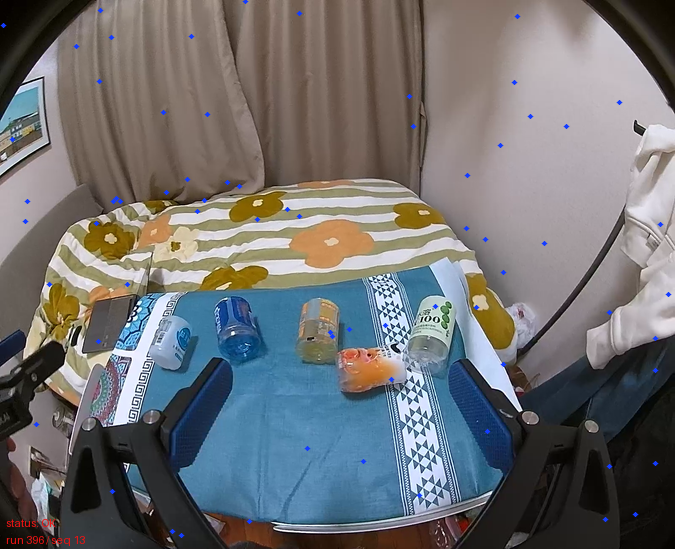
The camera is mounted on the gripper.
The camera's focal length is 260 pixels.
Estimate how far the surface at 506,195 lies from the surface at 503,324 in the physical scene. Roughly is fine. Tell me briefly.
Approximately 0.49 m.
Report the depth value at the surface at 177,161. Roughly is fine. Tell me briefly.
Roughly 1.15 m.
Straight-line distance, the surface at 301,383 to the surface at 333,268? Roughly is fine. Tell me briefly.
approx 0.50 m
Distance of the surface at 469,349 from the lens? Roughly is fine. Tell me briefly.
The camera is 0.33 m from the surface at 469,349.
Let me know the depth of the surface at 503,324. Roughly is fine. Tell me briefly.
Close to 0.55 m.
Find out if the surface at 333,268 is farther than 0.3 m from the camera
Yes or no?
yes
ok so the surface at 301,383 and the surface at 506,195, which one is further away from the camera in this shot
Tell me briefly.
It's the surface at 506,195.
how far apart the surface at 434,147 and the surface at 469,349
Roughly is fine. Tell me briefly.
Somewhere around 1.19 m.
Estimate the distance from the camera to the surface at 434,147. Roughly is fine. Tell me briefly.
1.14 m or so.
